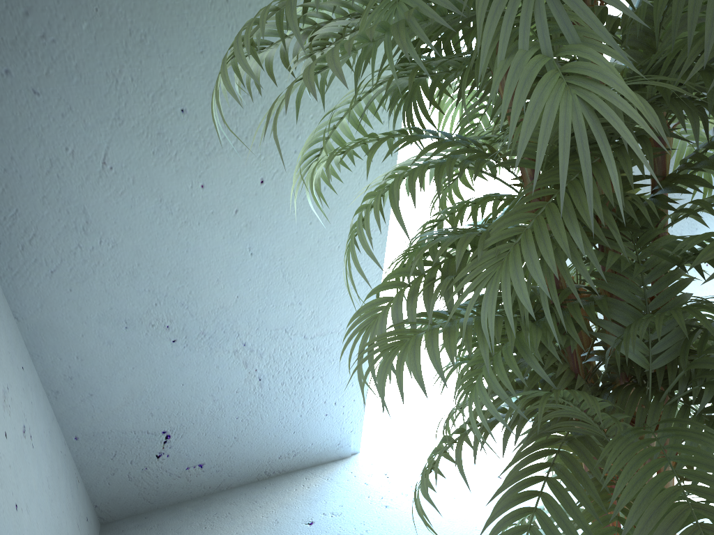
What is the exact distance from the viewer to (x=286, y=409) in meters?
2.43

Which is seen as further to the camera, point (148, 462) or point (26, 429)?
point (148, 462)

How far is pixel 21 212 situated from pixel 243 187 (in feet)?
1.82

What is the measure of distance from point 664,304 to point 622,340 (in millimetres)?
133

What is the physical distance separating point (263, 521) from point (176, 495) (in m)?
0.45

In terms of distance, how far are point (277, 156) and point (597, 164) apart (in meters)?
1.05

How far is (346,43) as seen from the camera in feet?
2.18

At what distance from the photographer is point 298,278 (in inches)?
78.8

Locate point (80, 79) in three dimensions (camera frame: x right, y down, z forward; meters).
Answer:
(-0.62, -0.42, 1.38)

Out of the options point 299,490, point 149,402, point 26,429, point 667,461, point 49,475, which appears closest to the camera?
point 667,461

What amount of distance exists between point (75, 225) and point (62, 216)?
0.13ft

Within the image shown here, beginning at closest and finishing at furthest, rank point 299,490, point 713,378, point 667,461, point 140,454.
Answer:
point 667,461, point 713,378, point 140,454, point 299,490

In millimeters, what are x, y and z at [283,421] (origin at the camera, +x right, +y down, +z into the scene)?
(-295, 619, 2477)

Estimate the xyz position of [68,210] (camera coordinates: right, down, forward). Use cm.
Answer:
(-73, -14, 157)

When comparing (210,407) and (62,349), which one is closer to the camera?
(62,349)

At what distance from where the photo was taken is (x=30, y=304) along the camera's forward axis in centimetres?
171

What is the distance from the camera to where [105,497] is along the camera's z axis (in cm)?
240

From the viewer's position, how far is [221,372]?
216 centimetres

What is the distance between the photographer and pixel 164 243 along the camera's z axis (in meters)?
1.73

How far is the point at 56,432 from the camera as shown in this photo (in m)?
1.99

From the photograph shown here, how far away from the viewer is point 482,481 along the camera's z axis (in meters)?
2.40

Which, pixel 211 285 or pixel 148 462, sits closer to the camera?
pixel 211 285

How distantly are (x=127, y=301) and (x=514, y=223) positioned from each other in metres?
1.38
